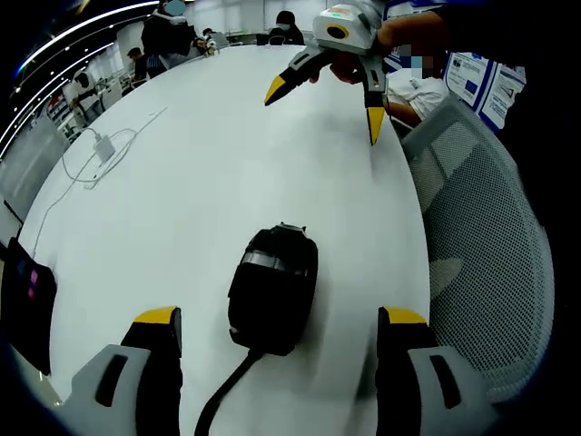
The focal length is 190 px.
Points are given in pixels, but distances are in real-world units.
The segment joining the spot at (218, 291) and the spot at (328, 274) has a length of 10.9 cm.
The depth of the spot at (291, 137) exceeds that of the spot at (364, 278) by 11.1 cm.
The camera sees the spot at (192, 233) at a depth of 19.8 cm.
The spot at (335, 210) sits 22.7 cm from the camera.
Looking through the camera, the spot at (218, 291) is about 16.8 cm away.
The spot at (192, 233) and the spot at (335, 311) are 17.0 cm apart.
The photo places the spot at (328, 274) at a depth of 18.3 cm.
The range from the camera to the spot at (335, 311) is 16.3 cm.
